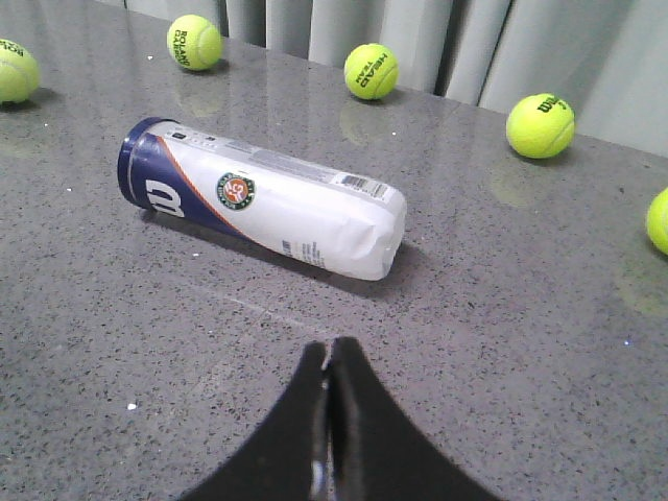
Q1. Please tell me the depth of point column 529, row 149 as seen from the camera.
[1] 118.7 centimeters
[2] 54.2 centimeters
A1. [2]

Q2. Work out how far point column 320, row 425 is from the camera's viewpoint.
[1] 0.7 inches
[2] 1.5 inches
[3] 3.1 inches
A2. [3]

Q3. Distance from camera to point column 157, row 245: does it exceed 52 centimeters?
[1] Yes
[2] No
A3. [2]

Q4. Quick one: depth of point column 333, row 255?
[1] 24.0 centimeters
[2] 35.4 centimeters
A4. [2]

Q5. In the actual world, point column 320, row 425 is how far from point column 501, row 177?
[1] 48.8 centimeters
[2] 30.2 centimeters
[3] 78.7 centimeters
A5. [1]

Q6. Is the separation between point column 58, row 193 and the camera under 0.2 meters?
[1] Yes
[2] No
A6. [2]

